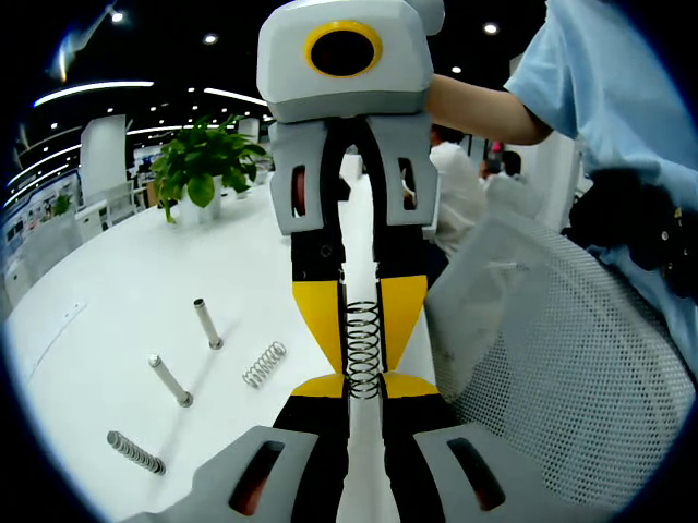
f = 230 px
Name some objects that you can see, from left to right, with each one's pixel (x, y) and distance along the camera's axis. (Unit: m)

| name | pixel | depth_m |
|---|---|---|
| green potted plant | [188, 168] | 0.414 |
| metal pin | [215, 342] | 0.201 |

